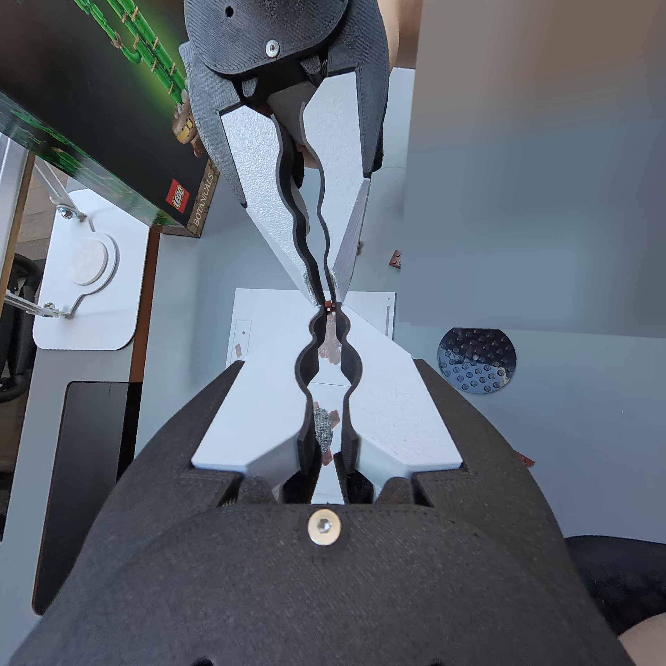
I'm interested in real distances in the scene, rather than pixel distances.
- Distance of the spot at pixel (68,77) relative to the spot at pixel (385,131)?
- 270 millimeters
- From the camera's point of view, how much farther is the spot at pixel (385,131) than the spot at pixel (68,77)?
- I'd say 117 millimeters.
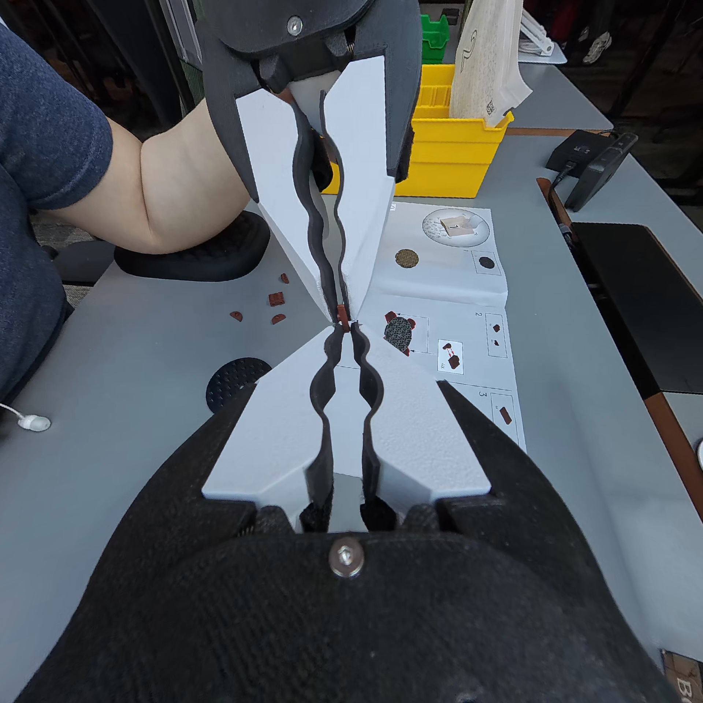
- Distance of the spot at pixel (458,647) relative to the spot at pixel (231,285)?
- 367 millimeters
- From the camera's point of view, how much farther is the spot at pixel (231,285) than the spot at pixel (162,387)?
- I'd say 72 millimeters.
